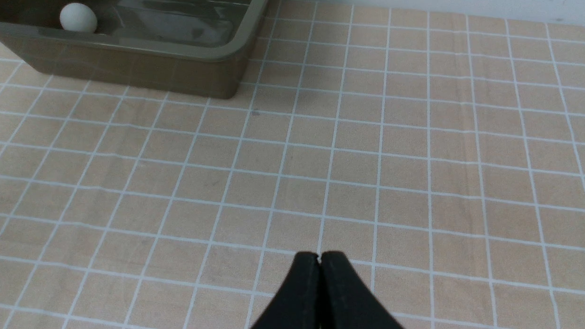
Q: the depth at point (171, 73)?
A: The depth is 44.5 cm.
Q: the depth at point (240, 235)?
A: The depth is 38.4 cm.
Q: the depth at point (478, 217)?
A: The depth is 38.4 cm.
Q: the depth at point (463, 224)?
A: The depth is 38.1 cm.
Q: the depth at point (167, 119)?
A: The depth is 46.6 cm.
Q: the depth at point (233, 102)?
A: The depth is 47.7 cm.
